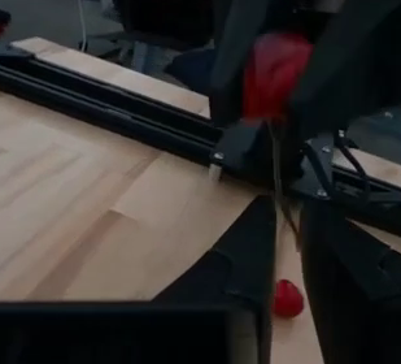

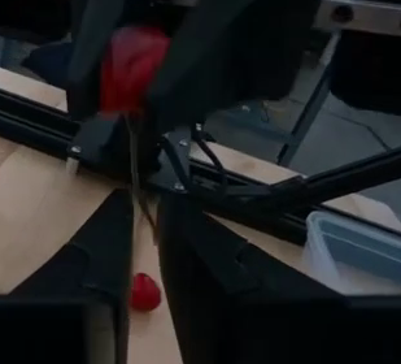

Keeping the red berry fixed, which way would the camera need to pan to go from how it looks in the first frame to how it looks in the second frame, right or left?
right
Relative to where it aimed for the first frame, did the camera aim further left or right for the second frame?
right
